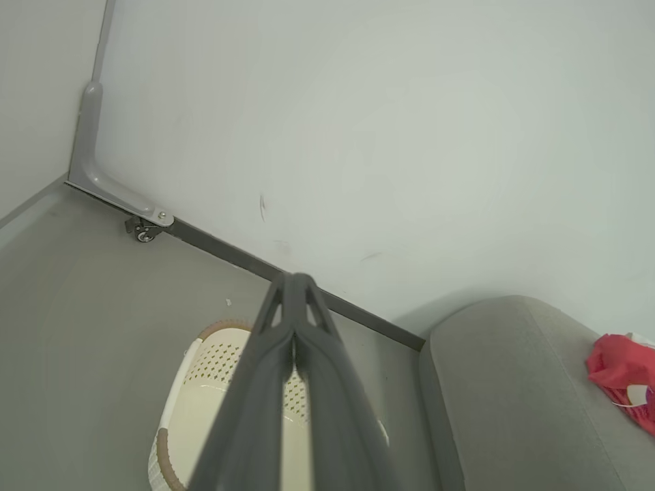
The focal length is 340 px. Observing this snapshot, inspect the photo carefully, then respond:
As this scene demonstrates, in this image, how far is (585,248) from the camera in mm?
709

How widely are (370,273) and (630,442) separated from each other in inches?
19.28

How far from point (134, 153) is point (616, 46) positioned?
2.583ft

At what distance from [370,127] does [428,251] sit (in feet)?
0.992

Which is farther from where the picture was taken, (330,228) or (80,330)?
(330,228)

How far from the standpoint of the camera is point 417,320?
86.3 centimetres

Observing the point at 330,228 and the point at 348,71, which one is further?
the point at 330,228

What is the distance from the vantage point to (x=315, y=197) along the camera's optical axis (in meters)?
0.649

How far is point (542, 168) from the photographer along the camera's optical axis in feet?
1.973

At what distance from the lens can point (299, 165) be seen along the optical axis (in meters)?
0.605

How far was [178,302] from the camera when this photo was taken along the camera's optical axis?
1.983ft

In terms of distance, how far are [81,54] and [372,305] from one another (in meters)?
0.743

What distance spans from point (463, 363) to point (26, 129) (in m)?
0.834

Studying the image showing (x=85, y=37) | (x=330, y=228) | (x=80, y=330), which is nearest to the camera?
(x=85, y=37)

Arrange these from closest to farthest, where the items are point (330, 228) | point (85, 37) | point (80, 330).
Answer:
point (85, 37) → point (80, 330) → point (330, 228)

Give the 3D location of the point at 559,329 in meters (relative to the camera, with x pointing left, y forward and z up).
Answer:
(-0.429, 0.644, -0.155)

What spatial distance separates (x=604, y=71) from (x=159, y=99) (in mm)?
690

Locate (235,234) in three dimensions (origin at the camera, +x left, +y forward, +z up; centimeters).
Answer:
(19.8, 70.8, 2.3)

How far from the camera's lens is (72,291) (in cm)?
50.4

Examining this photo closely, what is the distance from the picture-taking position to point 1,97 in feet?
1.062

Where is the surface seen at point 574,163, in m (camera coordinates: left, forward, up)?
(-0.427, 0.592, 0.142)

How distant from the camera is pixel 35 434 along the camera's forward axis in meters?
0.370
